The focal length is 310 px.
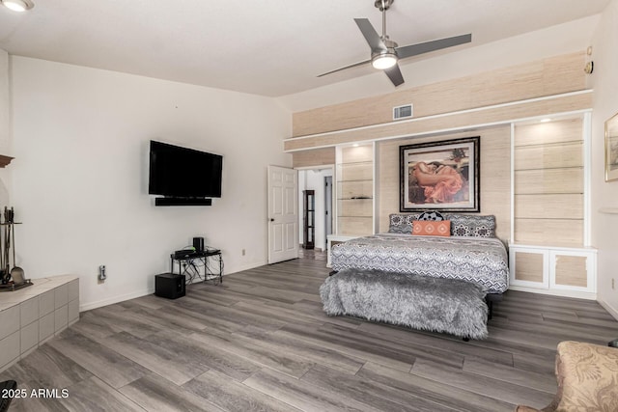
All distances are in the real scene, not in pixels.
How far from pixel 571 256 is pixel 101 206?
20.3 feet

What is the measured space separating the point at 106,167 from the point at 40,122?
802 mm

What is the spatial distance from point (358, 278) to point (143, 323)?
7.89ft

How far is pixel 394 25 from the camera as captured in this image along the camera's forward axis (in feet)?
11.7

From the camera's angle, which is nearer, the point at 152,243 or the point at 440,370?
the point at 440,370

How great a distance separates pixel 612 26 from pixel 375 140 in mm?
3267

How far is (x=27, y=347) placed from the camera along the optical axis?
2.68 meters

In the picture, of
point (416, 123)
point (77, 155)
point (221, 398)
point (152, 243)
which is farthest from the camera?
point (416, 123)

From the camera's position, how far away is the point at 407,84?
5.50 m

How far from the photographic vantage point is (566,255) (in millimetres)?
4133

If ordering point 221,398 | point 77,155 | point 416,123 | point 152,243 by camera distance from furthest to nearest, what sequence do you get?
1. point 416,123
2. point 152,243
3. point 77,155
4. point 221,398

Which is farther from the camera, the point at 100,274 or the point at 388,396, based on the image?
the point at 100,274

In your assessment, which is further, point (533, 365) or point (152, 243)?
point (152, 243)

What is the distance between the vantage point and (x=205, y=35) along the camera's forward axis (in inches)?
138

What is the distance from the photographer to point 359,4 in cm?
313

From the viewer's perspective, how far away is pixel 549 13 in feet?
11.5

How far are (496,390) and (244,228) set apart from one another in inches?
184

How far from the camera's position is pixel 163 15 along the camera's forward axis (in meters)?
3.09

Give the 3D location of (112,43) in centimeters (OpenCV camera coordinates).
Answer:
(-220, -181, 345)

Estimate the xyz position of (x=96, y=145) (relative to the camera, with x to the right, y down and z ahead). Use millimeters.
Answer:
(-2708, -774, 3926)

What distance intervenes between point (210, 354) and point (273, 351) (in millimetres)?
536

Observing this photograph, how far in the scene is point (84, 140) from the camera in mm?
3828

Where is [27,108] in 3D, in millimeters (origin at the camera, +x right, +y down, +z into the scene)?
(-3129, -1084, 3432)
